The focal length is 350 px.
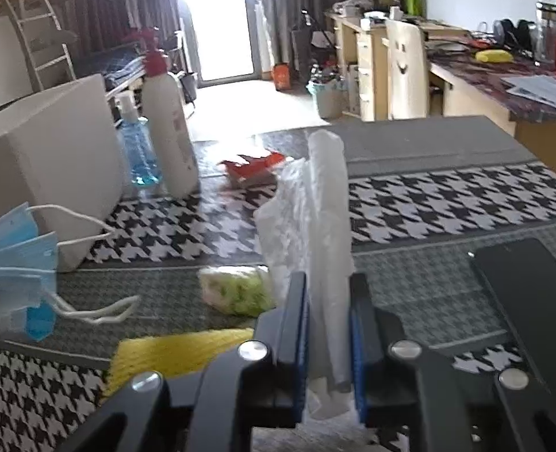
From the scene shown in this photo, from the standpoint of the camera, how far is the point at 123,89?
2.92 meters

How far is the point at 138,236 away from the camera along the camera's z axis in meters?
0.37

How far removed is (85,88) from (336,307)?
376mm

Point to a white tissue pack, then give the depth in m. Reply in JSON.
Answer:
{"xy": [318, 226], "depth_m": 0.121}

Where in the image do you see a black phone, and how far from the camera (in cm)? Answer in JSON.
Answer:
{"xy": [552, 317], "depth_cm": 18.8}

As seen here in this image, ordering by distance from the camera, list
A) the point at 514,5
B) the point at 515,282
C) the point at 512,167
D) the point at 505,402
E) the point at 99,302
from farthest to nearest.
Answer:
1. the point at 514,5
2. the point at 512,167
3. the point at 99,302
4. the point at 515,282
5. the point at 505,402

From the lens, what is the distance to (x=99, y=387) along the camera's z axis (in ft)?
0.73

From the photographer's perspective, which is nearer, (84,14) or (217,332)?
(217,332)

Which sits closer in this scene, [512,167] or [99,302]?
[99,302]

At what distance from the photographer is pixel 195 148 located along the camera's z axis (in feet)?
1.73

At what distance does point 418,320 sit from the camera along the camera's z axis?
23.4 cm

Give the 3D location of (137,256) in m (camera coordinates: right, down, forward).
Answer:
(-0.144, 0.033, 0.340)

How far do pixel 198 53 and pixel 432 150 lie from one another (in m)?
3.77

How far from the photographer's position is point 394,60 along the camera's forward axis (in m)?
1.11

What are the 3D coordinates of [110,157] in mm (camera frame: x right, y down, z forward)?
(-212, -80, 400)

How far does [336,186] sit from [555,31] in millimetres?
1122

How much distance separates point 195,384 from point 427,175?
14.79 inches

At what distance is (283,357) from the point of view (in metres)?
0.08

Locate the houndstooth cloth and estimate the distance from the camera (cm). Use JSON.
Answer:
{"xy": [442, 198], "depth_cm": 34.5}

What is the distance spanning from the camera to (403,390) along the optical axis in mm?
70
